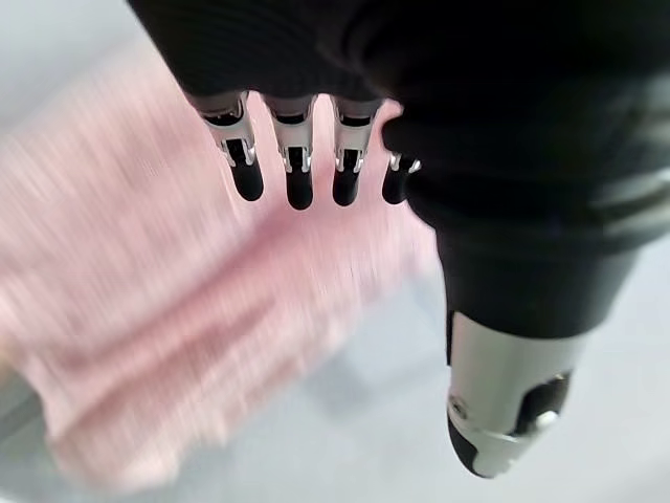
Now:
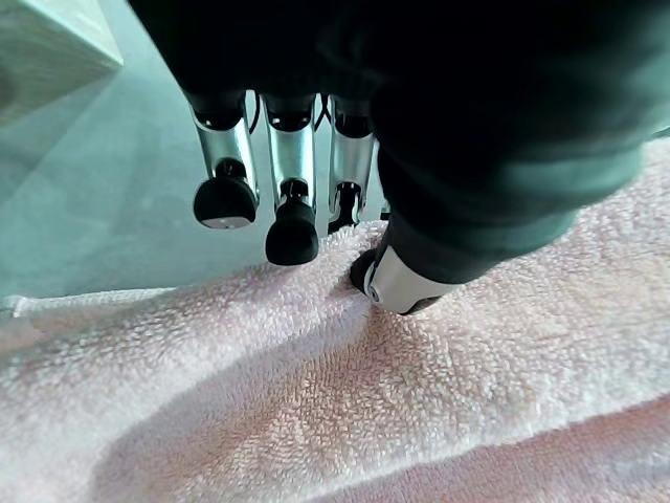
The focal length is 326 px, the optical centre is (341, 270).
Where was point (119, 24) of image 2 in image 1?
out of view
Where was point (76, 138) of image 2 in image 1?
out of view
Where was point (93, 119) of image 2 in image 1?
out of view
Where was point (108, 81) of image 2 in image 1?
out of view
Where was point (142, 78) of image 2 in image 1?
[0, 66]
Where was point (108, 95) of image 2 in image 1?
out of view
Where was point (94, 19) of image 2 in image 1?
out of view
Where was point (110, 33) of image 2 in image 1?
out of view
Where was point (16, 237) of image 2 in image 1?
out of view
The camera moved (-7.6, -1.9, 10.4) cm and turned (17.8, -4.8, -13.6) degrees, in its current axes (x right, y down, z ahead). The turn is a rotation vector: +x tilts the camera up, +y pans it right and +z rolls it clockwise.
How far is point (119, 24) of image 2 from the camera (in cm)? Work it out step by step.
In image 1: out of view, so can't triangulate
Depth ≈ 11.5 cm
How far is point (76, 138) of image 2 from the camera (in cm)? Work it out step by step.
In image 1: out of view, so can't triangulate
Depth ≈ 16.0 cm
